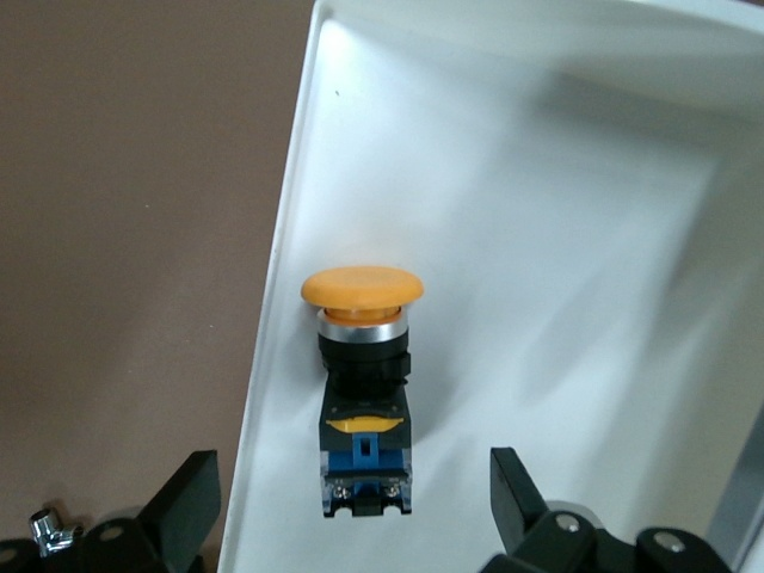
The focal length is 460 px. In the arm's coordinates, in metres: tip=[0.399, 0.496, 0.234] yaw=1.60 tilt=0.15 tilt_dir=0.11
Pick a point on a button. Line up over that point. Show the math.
Button: pixel (359, 383)
Going straight down, the gripper lands at: (354, 456)
Gap right in the image ≈ 0.003 m
Gap up in the image ≈ 0.027 m
Image right, in the arm's axes = (cos(yaw), sin(yaw)) = (cos(1.60), sin(1.60)) = (-0.029, 1.000)
Image up, in the arm's axes = (-sin(yaw), cos(yaw)) = (-1.000, -0.029)
Move = gap right * image right + gap up * image up = 0.003 * (-0.029, 1.000) + 0.027 * (-1.000, -0.029) = (-0.027, 0.002) m
Goal = tip + move = (0.399, 0.496) + (-0.027, 0.002) = (0.372, 0.498) m
Length of the move = sqrt((-0.027)^2 + 0.002^2) = 0.027 m
Lined up before moving (within 0.02 m)? 0.027 >= 0.02, so no
